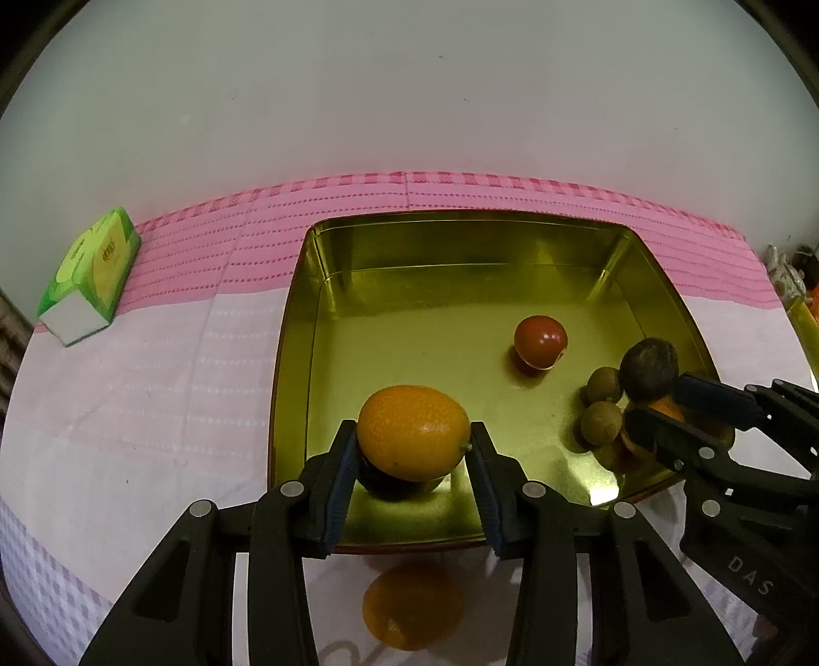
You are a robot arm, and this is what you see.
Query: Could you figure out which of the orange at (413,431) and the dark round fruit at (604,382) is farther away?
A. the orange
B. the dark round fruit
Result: B
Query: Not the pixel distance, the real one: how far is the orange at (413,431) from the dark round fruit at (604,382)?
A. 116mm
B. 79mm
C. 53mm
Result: A
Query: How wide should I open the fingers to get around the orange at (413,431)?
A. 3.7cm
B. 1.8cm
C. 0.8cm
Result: A
